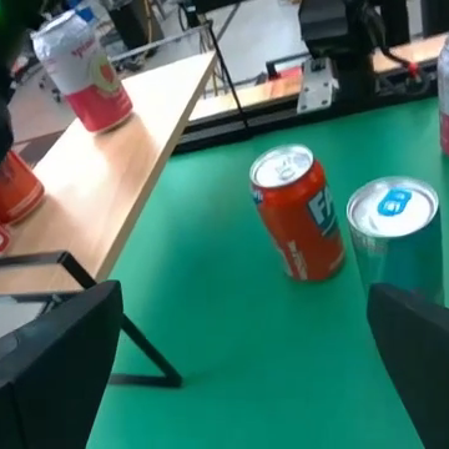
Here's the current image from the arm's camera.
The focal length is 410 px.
Prompt: If a gripper meant to grasp the rightmost of the orange Fanta can seen at [298, 213] or the pink-red can seen at [84, 76] in the image slipped onto the other one, which did it end up grasping?
Response: the pink-red can

Prompt: To find the orange Fanta can seen at [298, 213] in the image after spotting the pink-red can seen at [84, 76], should I look left or right?
Response: right

